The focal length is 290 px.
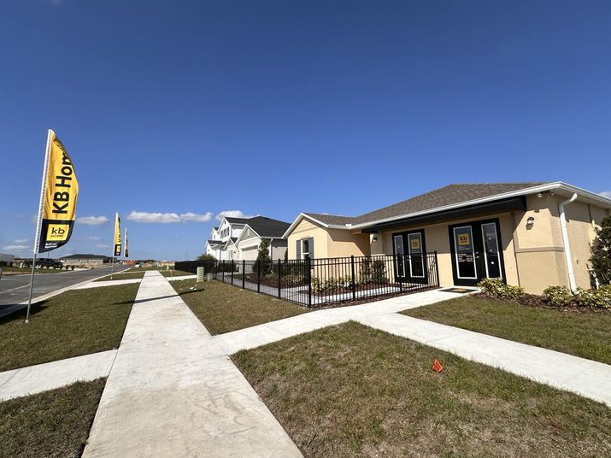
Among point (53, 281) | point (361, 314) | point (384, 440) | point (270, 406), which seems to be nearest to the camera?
point (384, 440)

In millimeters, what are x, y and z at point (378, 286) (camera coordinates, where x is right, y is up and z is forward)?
(3309, -2618, 12847)

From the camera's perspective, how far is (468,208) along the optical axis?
10173 millimetres

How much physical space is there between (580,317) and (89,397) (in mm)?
9331

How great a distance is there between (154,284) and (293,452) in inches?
727

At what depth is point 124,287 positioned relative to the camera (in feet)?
56.1

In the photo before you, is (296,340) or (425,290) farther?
(425,290)

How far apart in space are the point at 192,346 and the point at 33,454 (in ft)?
10.4

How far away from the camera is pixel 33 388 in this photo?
13.4 ft

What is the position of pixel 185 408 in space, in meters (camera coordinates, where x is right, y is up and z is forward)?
(-1.41, -2.12, 3.40)

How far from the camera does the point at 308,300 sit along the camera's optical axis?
9618 millimetres

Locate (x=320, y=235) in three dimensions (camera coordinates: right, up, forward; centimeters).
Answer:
(86, -41, 1663)

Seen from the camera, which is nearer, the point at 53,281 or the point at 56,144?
the point at 56,144

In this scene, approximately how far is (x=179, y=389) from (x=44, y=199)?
8290 mm

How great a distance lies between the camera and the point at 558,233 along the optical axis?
348 inches

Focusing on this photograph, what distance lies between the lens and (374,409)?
317 centimetres

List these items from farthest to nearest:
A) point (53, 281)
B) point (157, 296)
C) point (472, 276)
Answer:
1. point (53, 281)
2. point (157, 296)
3. point (472, 276)

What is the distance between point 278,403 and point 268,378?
743mm

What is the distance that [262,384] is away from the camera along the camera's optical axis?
404 centimetres

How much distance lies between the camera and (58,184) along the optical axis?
9.00 metres

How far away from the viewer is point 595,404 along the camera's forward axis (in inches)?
119

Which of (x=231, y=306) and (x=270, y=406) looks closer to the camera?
(x=270, y=406)

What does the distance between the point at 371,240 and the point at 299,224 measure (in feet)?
17.2
